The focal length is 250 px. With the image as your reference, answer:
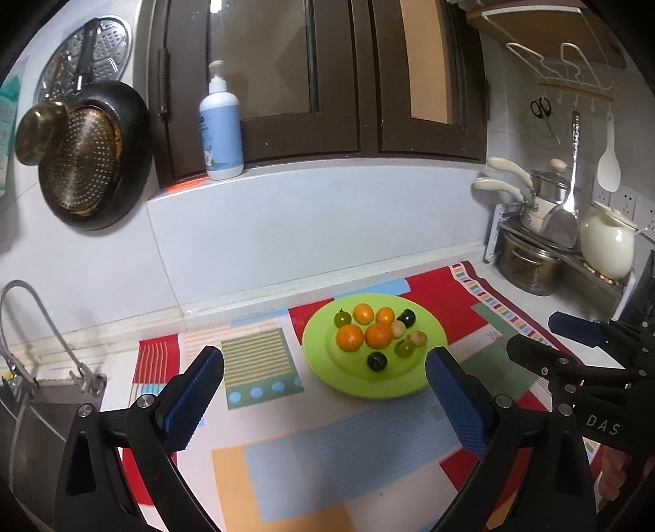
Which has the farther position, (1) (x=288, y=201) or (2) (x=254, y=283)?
(2) (x=254, y=283)

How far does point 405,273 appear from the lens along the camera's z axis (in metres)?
0.493

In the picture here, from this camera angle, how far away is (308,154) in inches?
15.71

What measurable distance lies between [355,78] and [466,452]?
1.962 ft

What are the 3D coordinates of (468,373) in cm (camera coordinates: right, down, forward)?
(20.9, 13.9, 30.3)

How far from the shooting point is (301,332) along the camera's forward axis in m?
0.400

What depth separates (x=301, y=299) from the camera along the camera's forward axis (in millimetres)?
436

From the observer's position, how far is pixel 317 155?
0.405 metres

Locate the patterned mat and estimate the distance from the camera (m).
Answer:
(286,450), 0.233 m

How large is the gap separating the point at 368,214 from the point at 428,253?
0.185 m

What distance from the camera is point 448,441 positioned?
0.222m

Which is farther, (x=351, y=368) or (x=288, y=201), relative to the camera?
(x=288, y=201)

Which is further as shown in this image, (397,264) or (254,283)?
(397,264)

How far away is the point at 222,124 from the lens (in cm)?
27.7

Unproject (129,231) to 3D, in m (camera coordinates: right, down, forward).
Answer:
(-0.292, -0.070, 0.290)

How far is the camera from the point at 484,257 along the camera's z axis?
57.3 cm

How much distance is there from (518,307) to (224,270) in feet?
1.868

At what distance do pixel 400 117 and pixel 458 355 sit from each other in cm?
44.5
